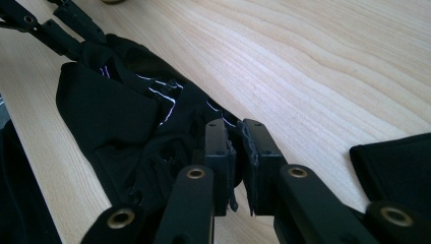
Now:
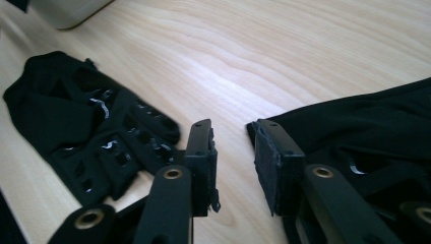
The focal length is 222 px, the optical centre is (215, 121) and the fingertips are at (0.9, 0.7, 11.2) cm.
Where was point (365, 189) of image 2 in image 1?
out of view
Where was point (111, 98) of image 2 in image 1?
[175, 92]
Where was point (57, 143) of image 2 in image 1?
[105, 139]
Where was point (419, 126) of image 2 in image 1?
out of view
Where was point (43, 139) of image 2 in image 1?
[88, 131]
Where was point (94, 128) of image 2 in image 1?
[153, 128]
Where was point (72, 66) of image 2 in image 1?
[124, 47]
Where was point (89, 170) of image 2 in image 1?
[141, 181]
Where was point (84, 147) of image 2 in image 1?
[140, 151]
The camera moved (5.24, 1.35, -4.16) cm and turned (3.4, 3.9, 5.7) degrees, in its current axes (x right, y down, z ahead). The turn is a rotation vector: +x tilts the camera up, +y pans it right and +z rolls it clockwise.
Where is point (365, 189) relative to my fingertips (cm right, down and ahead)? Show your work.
Match in image 1: out of view, so can't triangulate
Depth by eye ≈ 12.6 cm
Right of the camera = (x − centre x) × depth / focal length = (365 − 215) × 12.6 / 222 = 8.5 cm
Down from the camera = (y − centre y) × depth / focal length = (189 − 121) × 12.6 / 222 = 3.9 cm
Offset = (right, down, depth) − fingertips = (8.5, 3.9, 12.6) − (0.9, 0.7, 11.2) = (7.6, 3.2, 1.4) cm
Between the fingers? no
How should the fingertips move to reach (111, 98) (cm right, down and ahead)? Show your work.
Match in image 1: (175, 92)
Lens distortion: small
Corrected for the turn = (175, 92) rotated by (-3.4, -3.9, -5.7) degrees = (157, 110)
Shift in x = 157 − 111 = 46 px
Pixels from centre = 157 − 215 = -58 px
Depth = (focal length × move right − pixels from centre × move ahead) / shift = (222 × 5.24 − (-58) × (-4.16)) / 46 = (1163.28 − 241.28) / 46 = 922 / 46 = 20.0 cm
Right of the camera = (x − centre x) × depth / focal length = (111 − 215) × 20.0 / 222 = -9.4 cm
Down from the camera = (y − centre y) × depth / focal length = (98 − 121) × 20.0 / 222 = -2.1 cm
Offset = (right, down, depth) − fingertips = (-9.4, -2.1, 20.0) − (0.9, 0.7, 11.2) = (-10.3, -2.8, 8.8) cm
Between the fingers? no
